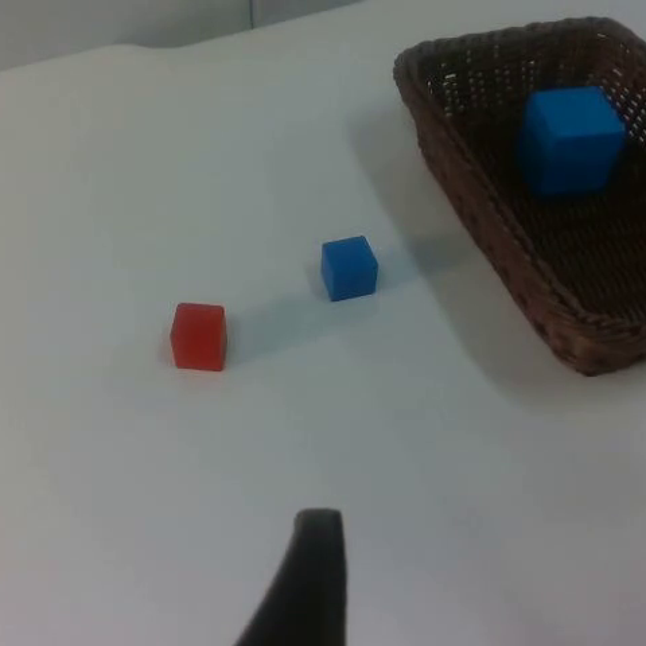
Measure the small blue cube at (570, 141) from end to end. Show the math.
Actual span ≈ 7.0 cm
Edge pixels: (518, 146), (624, 137)
Span in the image = sqrt((624 - 518)^2 + (146 - 137)^2) = 106 px
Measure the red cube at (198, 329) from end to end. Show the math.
Actual span ≈ 3.9 cm
Edge pixels: (196, 369), (200, 305)
Span in the image = sqrt((200 - 196)^2 + (369 - 305)^2) = 64 px
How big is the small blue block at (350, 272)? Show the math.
Actual span ≈ 3.7 cm
Edge pixels: (344, 240), (355, 297)
Span in the image = sqrt((355 - 344)^2 + (297 - 240)^2) = 58 px
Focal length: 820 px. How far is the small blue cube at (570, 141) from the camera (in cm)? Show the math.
Distance = focal length * actual span / span in the image = 820 * 7.0 / 106 = 54.2 cm
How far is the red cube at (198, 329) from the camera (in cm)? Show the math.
Distance = focal length * actual span / span in the image = 820 * 3.9 / 64 = 50.0 cm
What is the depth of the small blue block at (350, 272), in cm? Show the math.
Distance = focal length * actual span / span in the image = 820 * 3.7 / 58 = 52.3 cm
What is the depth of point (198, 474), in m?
0.452
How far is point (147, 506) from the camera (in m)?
0.440
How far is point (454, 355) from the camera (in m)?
0.505
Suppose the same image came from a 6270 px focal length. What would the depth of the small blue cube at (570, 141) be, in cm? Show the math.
Distance = focal length * actual span / span in the image = 6270 * 7.0 / 106 = 414.1 cm
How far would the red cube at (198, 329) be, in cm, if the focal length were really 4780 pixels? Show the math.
Distance = focal length * actual span / span in the image = 4780 * 3.9 / 64 = 291.3 cm
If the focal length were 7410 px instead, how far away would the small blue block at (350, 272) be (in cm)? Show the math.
Distance = focal length * actual span / span in the image = 7410 * 3.7 / 58 = 472.7 cm
